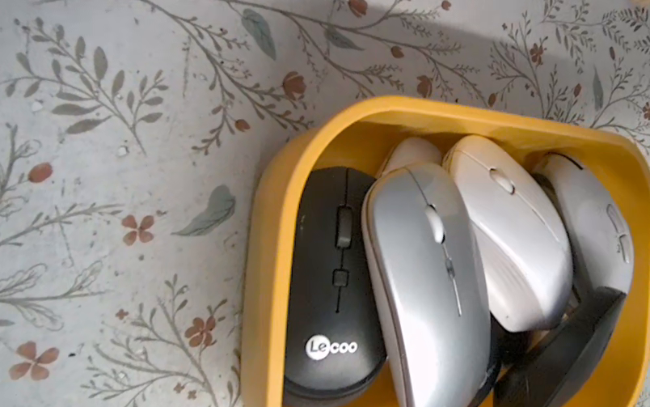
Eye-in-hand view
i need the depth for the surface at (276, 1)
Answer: 0.254m.
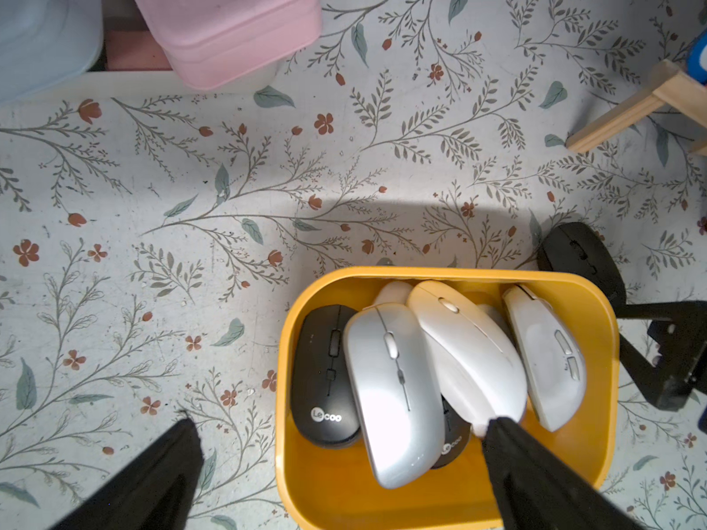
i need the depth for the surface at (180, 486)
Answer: 0.082m.
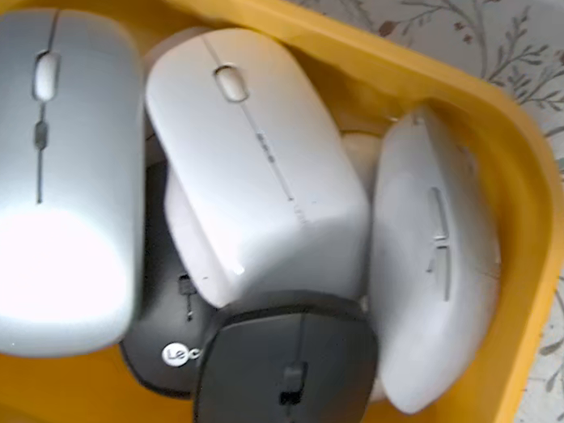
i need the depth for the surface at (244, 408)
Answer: 0.177m.
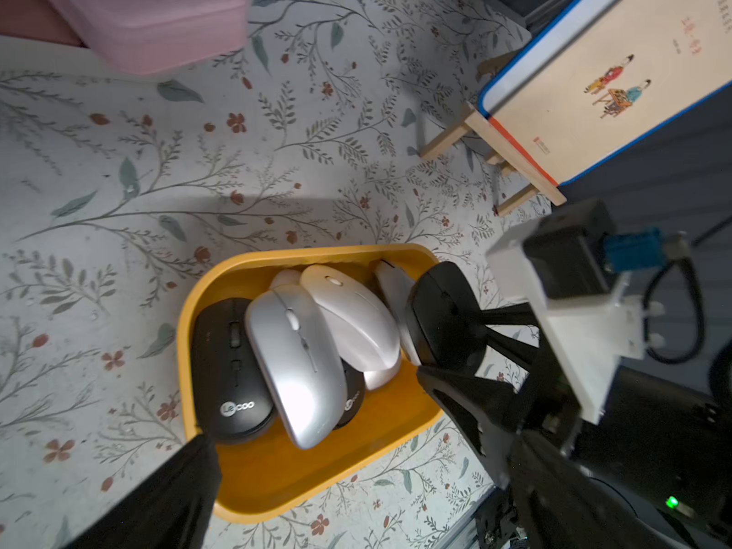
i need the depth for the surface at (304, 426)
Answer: 0.206m.
